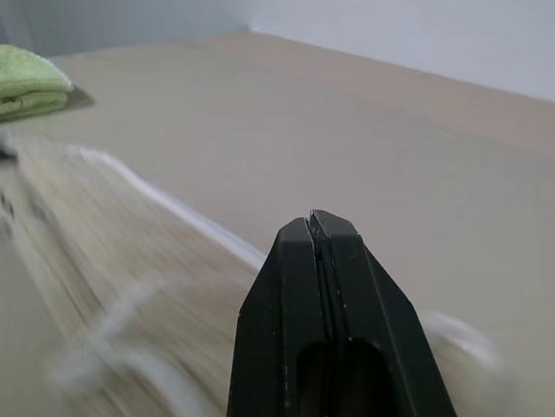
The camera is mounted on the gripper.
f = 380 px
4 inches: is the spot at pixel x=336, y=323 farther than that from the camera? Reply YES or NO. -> NO
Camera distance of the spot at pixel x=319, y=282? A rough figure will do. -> The depth is 3 inches.
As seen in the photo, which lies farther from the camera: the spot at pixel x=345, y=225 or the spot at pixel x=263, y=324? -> My answer is the spot at pixel x=345, y=225.
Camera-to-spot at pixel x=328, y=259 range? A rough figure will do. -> The spot at pixel x=328, y=259 sits about 3 inches away.
